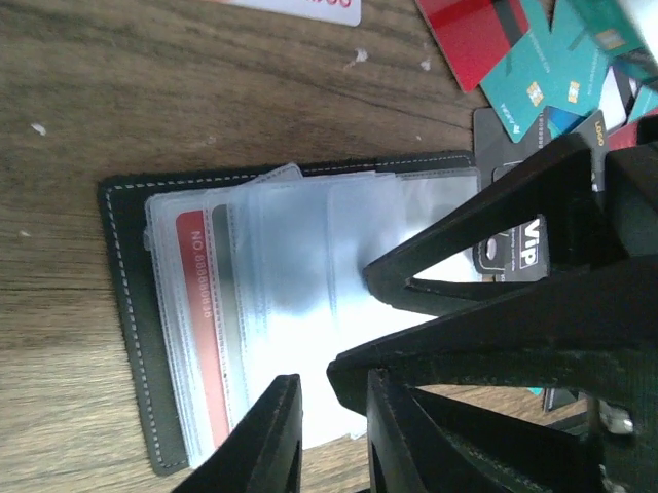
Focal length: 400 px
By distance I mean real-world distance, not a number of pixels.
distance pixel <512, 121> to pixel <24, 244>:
20.7cm.
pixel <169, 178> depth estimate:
12.8cm.
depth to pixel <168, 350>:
12.8cm.
